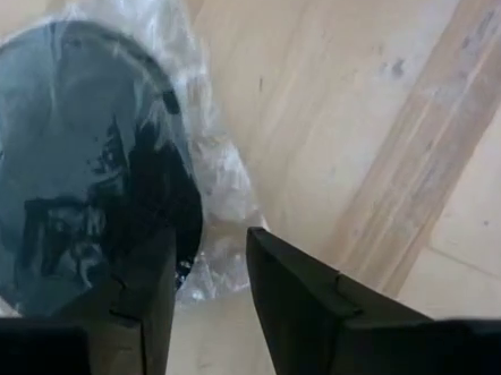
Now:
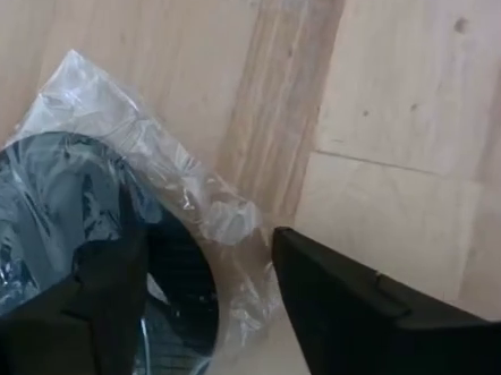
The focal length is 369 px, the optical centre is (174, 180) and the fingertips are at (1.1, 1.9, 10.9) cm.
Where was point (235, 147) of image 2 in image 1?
[352, 224]
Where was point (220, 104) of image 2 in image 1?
[347, 180]
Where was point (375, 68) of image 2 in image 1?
out of view
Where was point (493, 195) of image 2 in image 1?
out of view
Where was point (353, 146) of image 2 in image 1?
[465, 251]
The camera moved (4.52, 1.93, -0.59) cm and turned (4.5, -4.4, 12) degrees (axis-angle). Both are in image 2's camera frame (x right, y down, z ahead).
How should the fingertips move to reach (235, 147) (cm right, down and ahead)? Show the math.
Match in image 1: (352, 224)
Lens distortion: small
Without the rotation = (352, 224) rotated by (-4.5, 4.4, -12) degrees = (399, 213)
Parallax in x = 399 - 235 = 164 px
Pixels from centre = 399 - 174 = 225 px
Depth = (focal length * move right - pixels from centre * move ahead) / parallax = (369 * 4.52 - 225 * (-0.59)) / 164 = (1667.88 - (-132.75)) / 164 = 1800.63 / 164 = 11.0 cm
Right of the camera = (x - centre x) * depth / focal length = (235 - 174) * 11.0 / 369 = 1.8 cm
Down from the camera = (y - centre y) * depth / focal length = (147 - 180) * 11.0 / 369 = -1.0 cm
Offset = (right, down, depth) - fingertips = (1.8, -1.0, 11.0) - (1.1, 1.9, 10.9) = (0.7, -2.9, 0.1) cm
Between the fingers? no
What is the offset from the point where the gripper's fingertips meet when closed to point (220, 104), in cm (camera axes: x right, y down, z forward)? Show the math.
Match in image 1: (347, 180)
Lens distortion: small
Without the rotation = (347, 180) rotated by (-4.5, 4.4, -12) degrees = (382, 169)
Parallax in x = 382 - 220 = 162 px
Pixels from centre = 382 - 174 = 208 px
Depth = (focal length * move right - pixels from centre * move ahead) / parallax = (369 * 4.52 - 208 * (-0.59)) / 162 = (1667.88 - (-122.72)) / 162 = 1790.6 / 162 = 11.1 cm
Right of the camera = (x - centre x) * depth / focal length = (220 - 174) * 11.1 / 369 = 1.4 cm
Down from the camera = (y - centre y) * depth / focal length = (104 - 180) * 11.1 / 369 = -2.3 cm
Offset = (right, down, depth) - fingertips = (1.4, -2.3, 11.1) - (1.1, 1.9, 10.9) = (0.3, -4.2, 0.2) cm
Between the fingers? no
